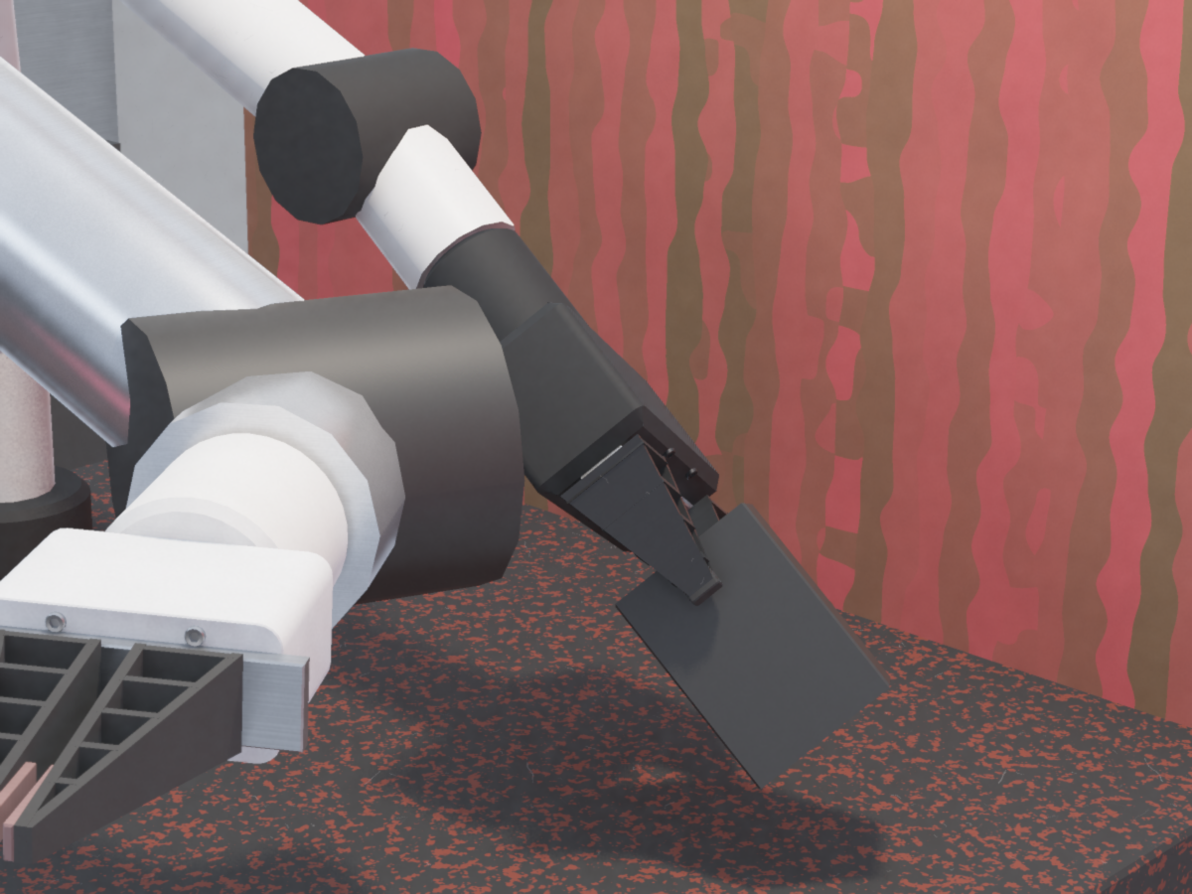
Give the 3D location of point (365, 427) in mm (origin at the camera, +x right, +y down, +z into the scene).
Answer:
(-67, -6, 719)

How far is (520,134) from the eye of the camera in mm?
1203

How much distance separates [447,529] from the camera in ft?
2.454

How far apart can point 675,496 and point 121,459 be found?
0.649 ft

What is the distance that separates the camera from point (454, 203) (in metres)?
0.935

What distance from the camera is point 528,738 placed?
3.260ft

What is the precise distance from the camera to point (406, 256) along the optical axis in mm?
937

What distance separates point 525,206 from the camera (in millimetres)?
1211

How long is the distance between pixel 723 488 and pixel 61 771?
0.658 meters

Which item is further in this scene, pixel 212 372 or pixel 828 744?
pixel 828 744

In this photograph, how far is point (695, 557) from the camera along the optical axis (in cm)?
85.3

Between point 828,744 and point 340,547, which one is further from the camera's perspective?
point 828,744

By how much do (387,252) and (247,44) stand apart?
0.104 metres

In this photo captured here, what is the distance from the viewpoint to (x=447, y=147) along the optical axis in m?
0.955

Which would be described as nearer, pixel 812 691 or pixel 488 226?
pixel 812 691

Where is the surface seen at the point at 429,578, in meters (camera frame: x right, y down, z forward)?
(-0.051, 0.040, 0.762)

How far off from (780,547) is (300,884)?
0.206 metres
